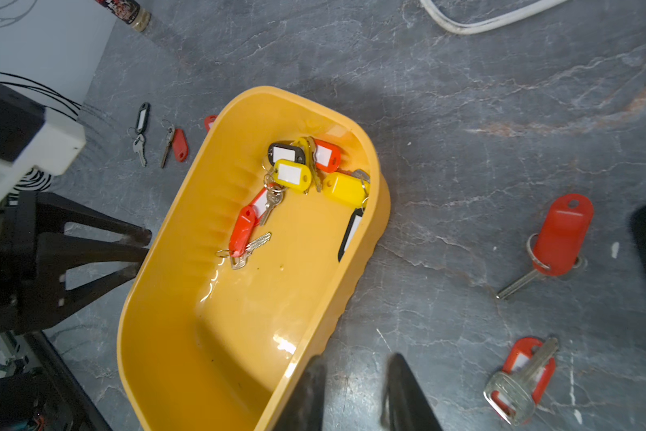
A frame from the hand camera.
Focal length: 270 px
forward reach from the jaw tips to the black-tagged key at x=279, y=152: 18 cm.
forward reach from the jaw tips to the red tag at x=568, y=221: 8 cm.
forward reach from the jaw tips to the yellow tag at x=292, y=174: 17 cm.
the red tag at x=568, y=221 alignment move from the tool axis: 12 cm right, then 1 cm up.
gripper lateral delta to the yellow tag at x=292, y=174: 6 cm left.
gripper lateral delta to the black-tagged key at x=279, y=152: 7 cm left.
